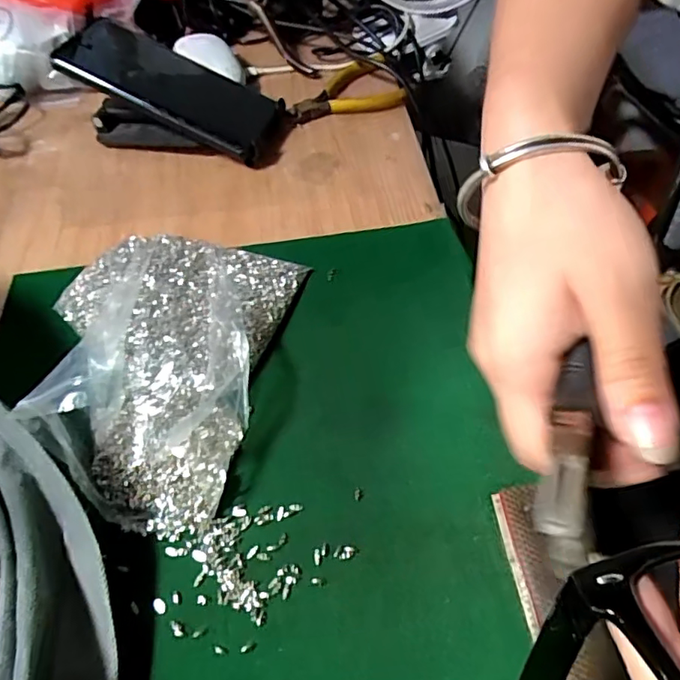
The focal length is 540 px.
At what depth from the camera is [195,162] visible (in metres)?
0.45

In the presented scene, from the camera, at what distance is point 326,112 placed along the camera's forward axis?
0.47m

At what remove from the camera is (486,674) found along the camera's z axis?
22.5cm

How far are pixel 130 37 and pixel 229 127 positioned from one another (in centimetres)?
11.5

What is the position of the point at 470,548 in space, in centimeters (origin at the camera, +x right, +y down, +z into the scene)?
(6.1, 9.8, 25.5)

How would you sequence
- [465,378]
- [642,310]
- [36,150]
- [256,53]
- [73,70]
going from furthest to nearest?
[256,53], [36,150], [73,70], [465,378], [642,310]

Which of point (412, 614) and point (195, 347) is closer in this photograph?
point (412, 614)

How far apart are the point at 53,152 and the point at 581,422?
1.580 ft

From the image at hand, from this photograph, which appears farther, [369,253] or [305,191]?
[305,191]

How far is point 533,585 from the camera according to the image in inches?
9.50

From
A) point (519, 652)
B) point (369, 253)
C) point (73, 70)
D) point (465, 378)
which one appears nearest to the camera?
point (519, 652)

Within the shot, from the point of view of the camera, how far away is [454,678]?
0.738ft

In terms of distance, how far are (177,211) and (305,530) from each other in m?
0.27

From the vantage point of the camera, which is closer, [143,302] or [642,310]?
[642,310]

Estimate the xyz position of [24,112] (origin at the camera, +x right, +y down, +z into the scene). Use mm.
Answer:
(-292, -210, 505)

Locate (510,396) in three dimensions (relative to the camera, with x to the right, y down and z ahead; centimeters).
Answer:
(5.6, 1.9, 17.8)

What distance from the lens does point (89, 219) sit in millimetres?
421

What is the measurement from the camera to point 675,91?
990 millimetres

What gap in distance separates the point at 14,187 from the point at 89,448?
11.23 inches

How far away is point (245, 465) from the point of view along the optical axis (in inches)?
11.33

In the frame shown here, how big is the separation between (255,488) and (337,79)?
0.39 meters

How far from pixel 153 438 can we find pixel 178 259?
113mm

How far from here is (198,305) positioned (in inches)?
12.69
